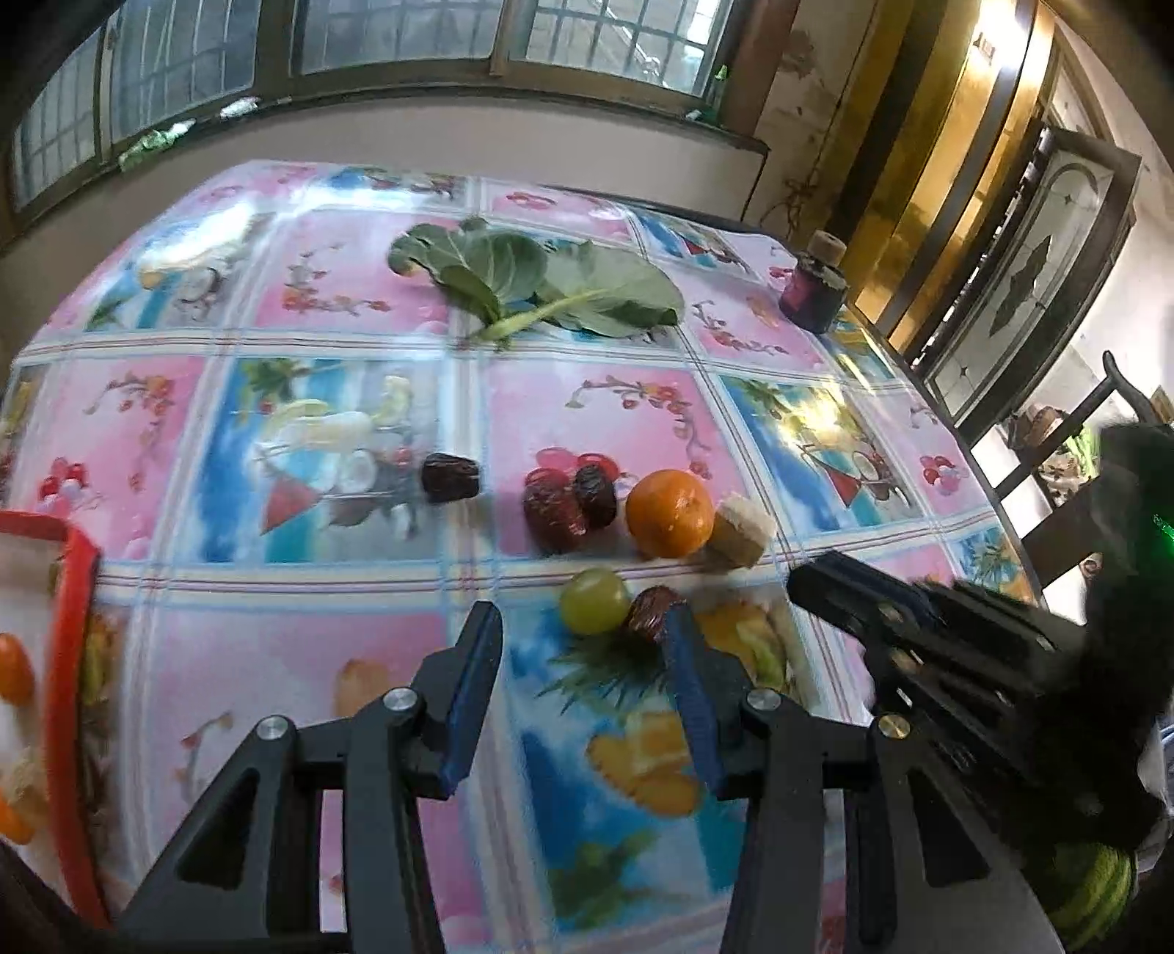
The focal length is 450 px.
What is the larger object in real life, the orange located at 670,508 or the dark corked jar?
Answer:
dark corked jar
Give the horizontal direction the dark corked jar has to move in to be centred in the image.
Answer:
left
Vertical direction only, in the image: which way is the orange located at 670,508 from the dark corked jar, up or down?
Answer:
down
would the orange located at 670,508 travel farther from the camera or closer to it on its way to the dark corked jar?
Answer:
farther
